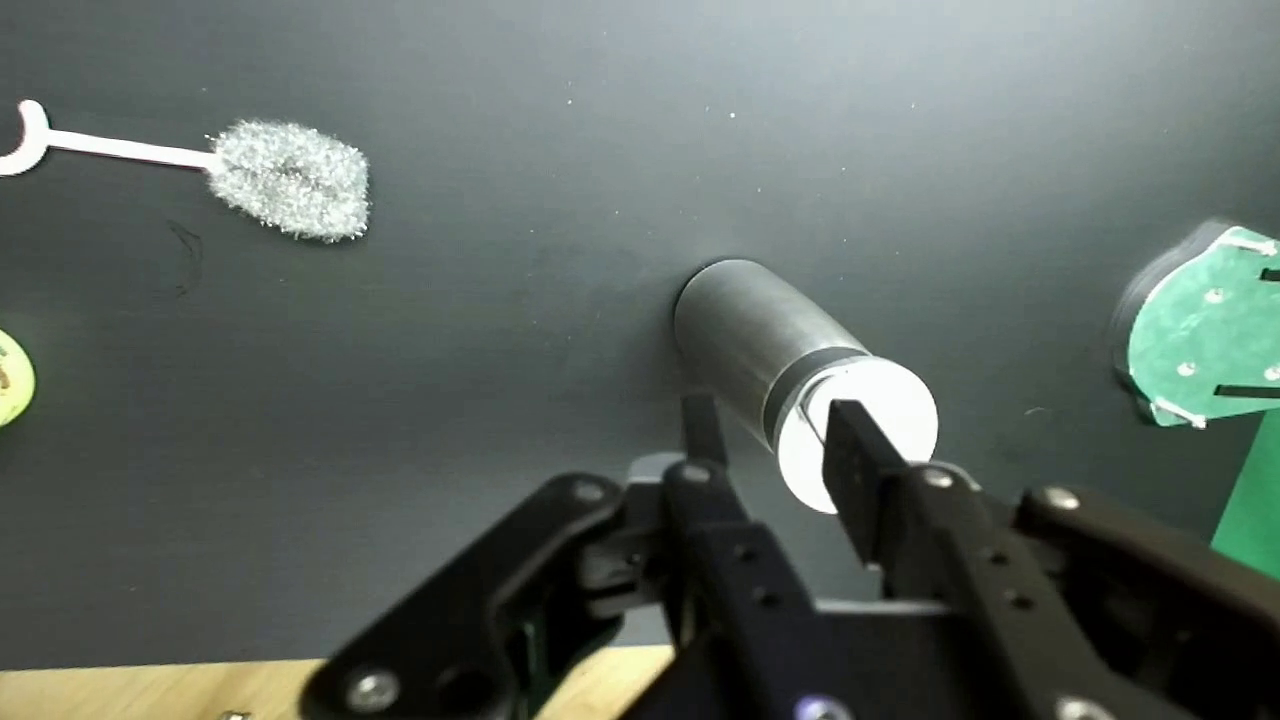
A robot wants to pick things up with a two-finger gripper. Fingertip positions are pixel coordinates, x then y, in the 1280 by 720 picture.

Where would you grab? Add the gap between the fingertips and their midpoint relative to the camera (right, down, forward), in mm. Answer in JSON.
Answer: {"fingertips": [[293, 243], [294, 109]], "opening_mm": 87, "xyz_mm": [-230, -122, 482]}

